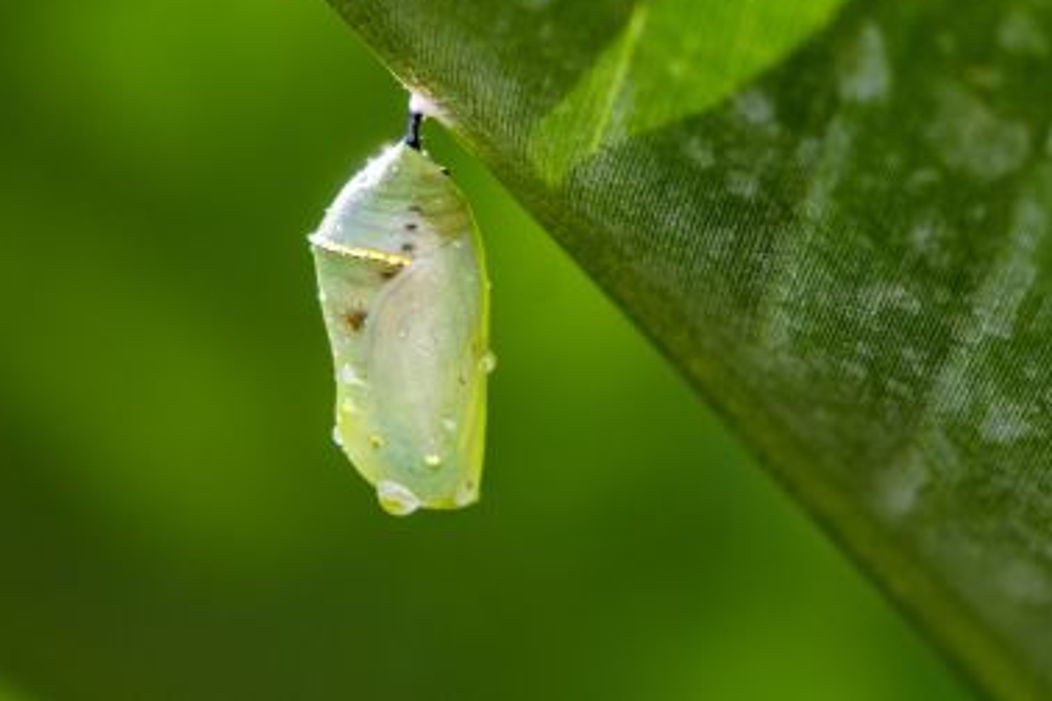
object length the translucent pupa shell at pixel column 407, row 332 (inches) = 0.9
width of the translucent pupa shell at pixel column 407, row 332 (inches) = 0.4
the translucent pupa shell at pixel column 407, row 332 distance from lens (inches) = 7.7
